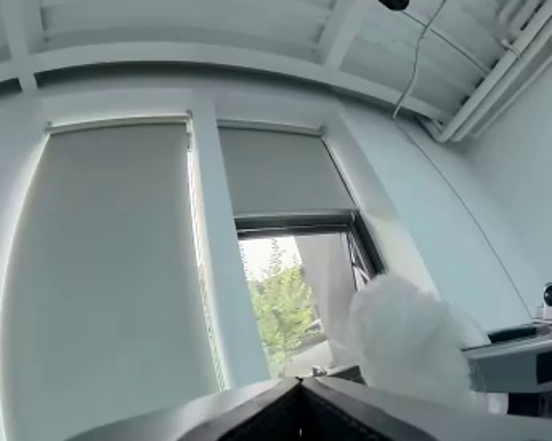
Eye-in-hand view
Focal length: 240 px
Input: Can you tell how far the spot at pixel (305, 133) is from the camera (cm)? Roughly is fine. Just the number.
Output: 156
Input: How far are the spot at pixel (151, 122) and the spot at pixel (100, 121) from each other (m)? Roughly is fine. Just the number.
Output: 0.27
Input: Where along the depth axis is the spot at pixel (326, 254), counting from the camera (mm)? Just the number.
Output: 1485
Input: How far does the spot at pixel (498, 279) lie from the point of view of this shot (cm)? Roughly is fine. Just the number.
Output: 105
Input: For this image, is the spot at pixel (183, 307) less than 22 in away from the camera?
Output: nope
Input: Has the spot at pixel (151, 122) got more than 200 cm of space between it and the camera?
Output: nope
